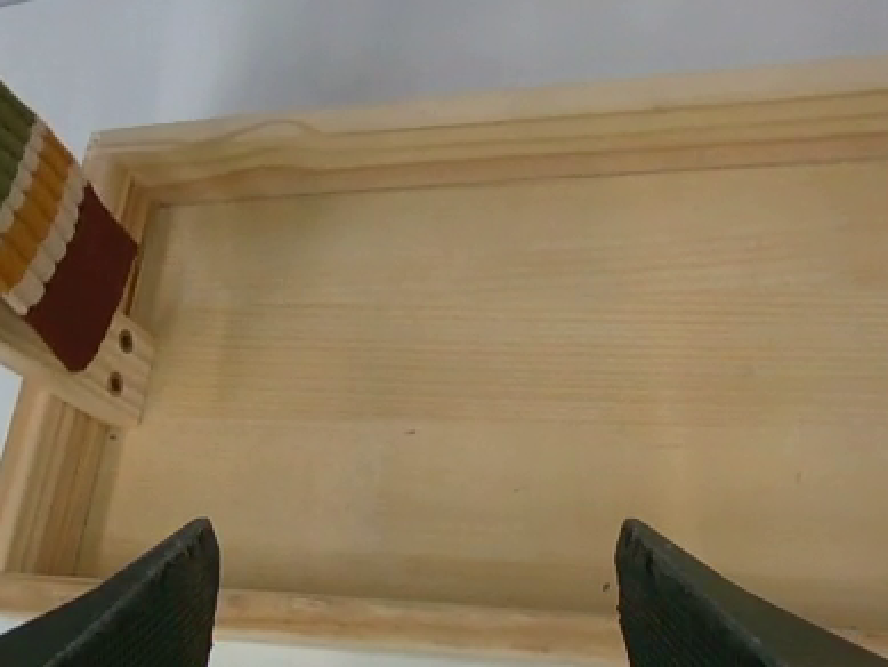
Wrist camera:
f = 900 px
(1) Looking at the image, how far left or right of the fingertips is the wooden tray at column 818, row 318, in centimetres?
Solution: 16.4 cm right.
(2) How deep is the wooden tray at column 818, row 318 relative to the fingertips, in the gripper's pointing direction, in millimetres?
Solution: 185 mm or so.
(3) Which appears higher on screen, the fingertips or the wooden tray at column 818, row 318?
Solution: The wooden tray at column 818, row 318 is higher in the frame.
